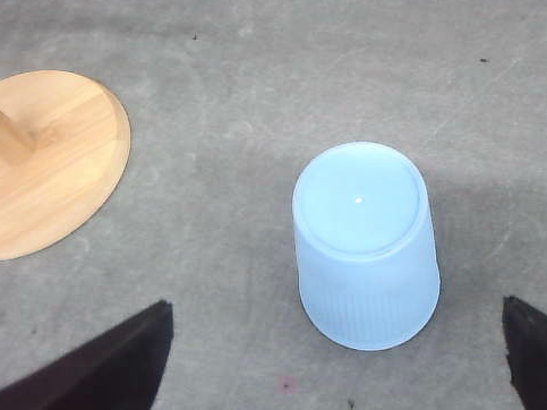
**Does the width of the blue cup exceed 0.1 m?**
no

